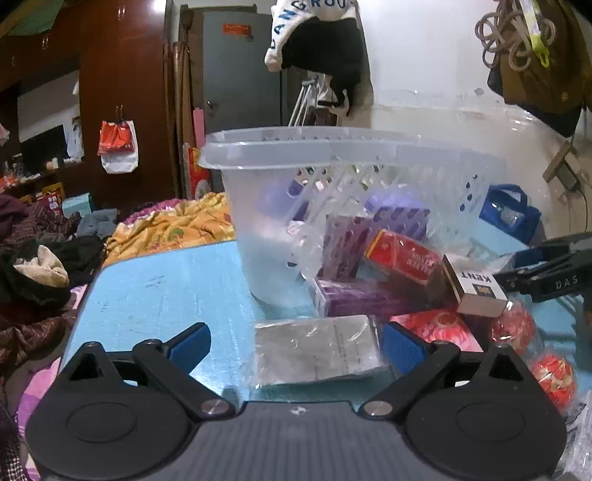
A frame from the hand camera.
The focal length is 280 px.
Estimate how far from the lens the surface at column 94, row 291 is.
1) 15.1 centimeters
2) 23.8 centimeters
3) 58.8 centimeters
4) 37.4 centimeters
2
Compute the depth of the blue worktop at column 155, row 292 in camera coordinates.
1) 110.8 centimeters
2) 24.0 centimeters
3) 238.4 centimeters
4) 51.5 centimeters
2
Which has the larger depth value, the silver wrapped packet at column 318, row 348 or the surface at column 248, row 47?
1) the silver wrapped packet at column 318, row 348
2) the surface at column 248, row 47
2
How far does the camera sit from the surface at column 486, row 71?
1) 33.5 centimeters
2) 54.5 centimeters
2
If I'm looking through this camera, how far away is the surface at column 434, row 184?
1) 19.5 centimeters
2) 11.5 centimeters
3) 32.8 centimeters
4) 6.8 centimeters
1
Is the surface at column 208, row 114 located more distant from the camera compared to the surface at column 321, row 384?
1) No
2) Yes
2
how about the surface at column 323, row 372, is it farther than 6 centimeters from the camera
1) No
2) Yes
2
